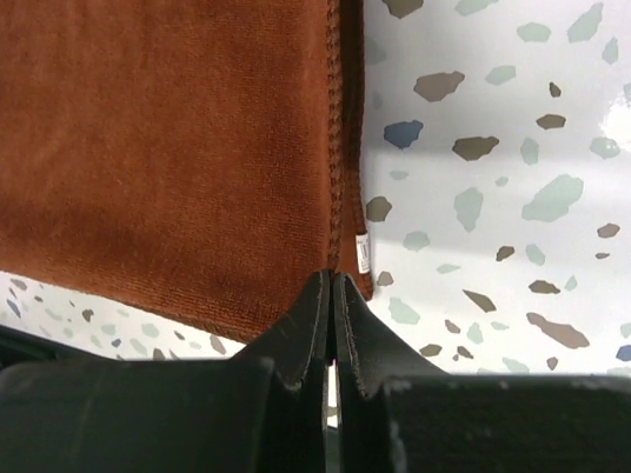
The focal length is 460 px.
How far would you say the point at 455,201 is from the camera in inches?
8.38

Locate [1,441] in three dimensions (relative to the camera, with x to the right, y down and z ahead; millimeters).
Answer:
(-21, 14, 31)

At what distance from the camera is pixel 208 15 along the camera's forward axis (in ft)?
0.628

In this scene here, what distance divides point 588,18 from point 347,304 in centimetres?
13.7

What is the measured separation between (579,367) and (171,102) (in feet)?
0.778

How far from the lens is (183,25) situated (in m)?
0.198

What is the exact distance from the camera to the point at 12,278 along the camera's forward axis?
0.431 metres

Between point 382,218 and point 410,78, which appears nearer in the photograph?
point 410,78

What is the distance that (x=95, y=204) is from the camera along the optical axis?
238 millimetres

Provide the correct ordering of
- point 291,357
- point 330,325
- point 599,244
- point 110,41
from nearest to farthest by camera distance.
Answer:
point 291,357, point 330,325, point 599,244, point 110,41

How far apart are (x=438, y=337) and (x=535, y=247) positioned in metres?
0.077

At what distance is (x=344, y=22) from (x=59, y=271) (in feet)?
0.606

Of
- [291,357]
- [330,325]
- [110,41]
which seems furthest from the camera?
[110,41]

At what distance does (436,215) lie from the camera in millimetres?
220

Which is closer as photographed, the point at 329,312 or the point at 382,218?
the point at 329,312

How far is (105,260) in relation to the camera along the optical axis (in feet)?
0.753

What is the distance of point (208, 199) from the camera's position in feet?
0.696

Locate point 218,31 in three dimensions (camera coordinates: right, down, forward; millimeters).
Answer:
(-40, -85, 192)

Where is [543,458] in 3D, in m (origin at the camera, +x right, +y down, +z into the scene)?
(0.015, 0.014, 0.029)

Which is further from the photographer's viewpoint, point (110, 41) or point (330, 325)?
point (110, 41)

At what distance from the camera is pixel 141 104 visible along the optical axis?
0.220 m

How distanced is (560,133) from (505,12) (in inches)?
2.05

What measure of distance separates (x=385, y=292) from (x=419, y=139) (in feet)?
0.297
